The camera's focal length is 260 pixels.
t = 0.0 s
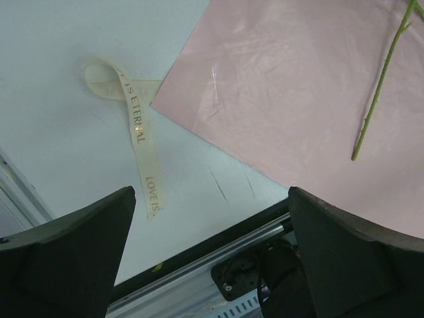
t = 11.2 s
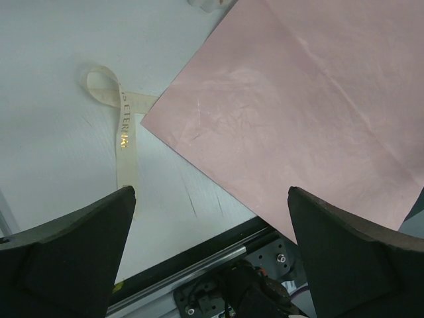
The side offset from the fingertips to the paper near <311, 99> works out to 16.5 cm right.
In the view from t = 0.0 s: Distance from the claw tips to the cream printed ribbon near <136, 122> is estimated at 19.8 cm.
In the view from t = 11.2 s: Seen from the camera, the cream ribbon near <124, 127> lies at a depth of 33.1 cm.
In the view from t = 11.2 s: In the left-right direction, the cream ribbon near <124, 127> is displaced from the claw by 11.3 cm left.
